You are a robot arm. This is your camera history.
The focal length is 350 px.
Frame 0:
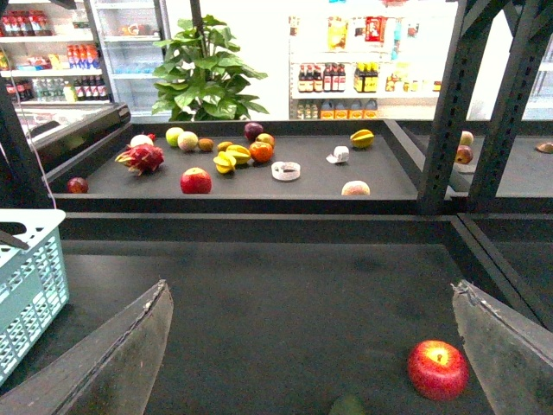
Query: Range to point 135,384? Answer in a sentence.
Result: The range from the camera to point 135,384 is 3.1 inches.
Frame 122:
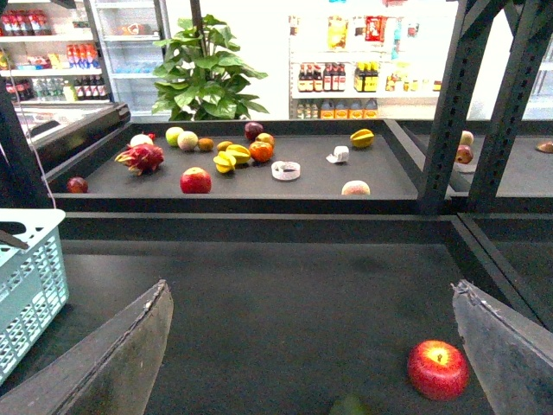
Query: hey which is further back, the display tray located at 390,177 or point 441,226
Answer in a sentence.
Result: Of the display tray located at 390,177 and point 441,226, the more remote from the camera is the display tray located at 390,177.
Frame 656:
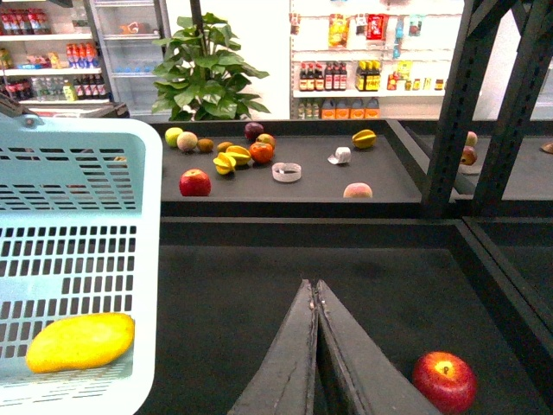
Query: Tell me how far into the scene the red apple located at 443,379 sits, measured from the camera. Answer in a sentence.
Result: The red apple located at 443,379 lies at roughly 17.9 inches from the camera.
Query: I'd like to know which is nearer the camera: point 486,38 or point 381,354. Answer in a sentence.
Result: Measured from the camera, the closer of point 486,38 and point 381,354 is point 381,354.
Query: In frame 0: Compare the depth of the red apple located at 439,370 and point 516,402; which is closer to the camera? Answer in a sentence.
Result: From the camera's viewpoint, the closer of the red apple located at 439,370 and point 516,402 is point 516,402.
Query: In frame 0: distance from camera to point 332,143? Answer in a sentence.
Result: The photo places point 332,143 at a depth of 55.9 inches.
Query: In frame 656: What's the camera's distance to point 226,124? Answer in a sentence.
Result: The range from the camera to point 226,124 is 58.5 inches.
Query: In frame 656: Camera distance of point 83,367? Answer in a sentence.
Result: Point 83,367 sits 15.5 inches from the camera.
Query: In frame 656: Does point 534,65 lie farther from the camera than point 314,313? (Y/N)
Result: Y.
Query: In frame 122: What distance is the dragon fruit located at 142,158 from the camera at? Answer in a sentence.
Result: The distance from the camera to the dragon fruit located at 142,158 is 44.6 inches.
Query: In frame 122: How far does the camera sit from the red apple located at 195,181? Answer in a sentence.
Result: The depth of the red apple located at 195,181 is 39.4 inches.
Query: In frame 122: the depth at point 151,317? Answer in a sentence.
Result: The distance from the camera to point 151,317 is 3.3 inches.
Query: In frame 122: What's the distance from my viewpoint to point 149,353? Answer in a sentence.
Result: The estimated depth of point 149,353 from the camera is 3.3 inches.
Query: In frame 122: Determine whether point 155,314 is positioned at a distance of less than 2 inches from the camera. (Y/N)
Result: N.
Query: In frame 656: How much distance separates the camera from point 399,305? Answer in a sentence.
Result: By my estimate, point 399,305 is 25.6 inches from the camera.
